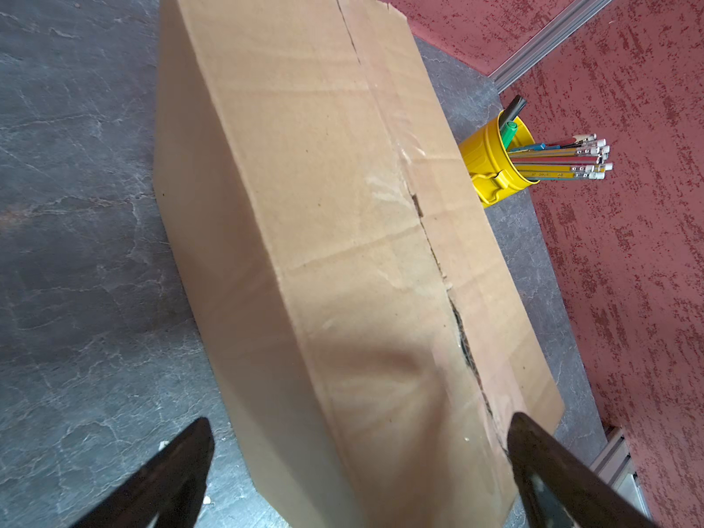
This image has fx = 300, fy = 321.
Tell me which of pixel (454, 308) and pixel (133, 78) sits nearer to the lens.
Pixel (454, 308).
Tell me how far into the scene pixel (598, 38) sits, measured from the camera.
546 millimetres.
Is pixel (326, 227) nearer to the point the photo was taken from than pixel (518, 251)?
Yes.
